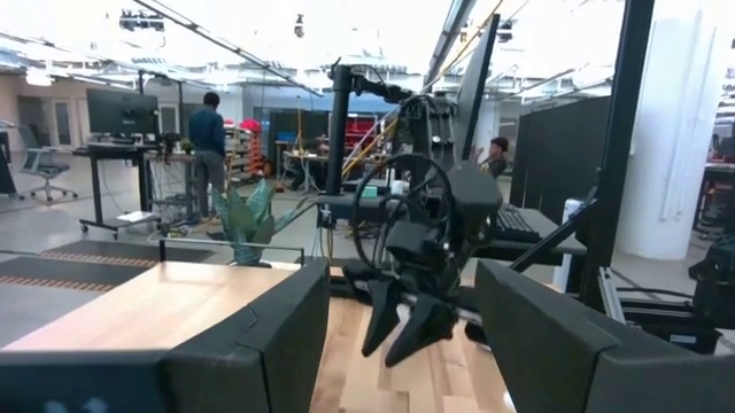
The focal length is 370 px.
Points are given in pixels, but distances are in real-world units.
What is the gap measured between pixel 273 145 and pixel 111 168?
1.73 m

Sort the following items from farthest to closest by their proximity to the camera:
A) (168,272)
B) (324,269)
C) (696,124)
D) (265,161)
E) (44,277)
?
1. (265,161)
2. (696,124)
3. (44,277)
4. (168,272)
5. (324,269)

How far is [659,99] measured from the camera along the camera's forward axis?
311.2 centimetres

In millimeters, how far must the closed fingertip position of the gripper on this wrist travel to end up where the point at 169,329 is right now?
534

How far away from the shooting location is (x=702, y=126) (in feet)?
10.06

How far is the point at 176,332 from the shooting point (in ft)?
1.71

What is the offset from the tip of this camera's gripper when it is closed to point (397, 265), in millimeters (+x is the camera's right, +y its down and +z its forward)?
(18, 39, 278)

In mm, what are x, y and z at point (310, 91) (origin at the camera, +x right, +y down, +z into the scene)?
(-755, -1494, 4671)

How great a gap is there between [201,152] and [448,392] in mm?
3730

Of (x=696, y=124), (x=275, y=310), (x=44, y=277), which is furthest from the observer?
(x=696, y=124)

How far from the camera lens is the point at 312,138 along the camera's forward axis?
4669 millimetres

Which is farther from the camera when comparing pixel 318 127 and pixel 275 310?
pixel 318 127

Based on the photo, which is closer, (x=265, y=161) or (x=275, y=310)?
(x=275, y=310)

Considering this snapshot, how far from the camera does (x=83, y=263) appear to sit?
2.57 m

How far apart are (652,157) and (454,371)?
12.043 ft

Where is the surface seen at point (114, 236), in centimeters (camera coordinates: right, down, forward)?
(-213.1, 22.4, 306.5)

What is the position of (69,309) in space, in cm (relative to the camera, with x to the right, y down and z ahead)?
(-165.4, 54.6, 202.0)

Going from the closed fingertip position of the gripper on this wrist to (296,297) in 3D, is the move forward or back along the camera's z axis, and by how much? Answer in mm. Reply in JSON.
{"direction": "back", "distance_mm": 30}

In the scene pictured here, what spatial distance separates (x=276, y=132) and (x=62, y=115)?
7.787 ft

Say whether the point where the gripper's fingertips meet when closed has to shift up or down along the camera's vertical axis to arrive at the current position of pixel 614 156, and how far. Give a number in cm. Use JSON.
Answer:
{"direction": "up", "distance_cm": 11.5}

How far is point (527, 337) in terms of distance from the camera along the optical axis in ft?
0.25

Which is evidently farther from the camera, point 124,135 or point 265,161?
point 265,161

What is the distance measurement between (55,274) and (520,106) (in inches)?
176.69

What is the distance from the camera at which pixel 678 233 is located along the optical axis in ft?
10.73

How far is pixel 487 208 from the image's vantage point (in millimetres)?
343

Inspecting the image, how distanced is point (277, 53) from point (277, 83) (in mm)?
353

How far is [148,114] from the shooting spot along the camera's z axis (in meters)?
3.66
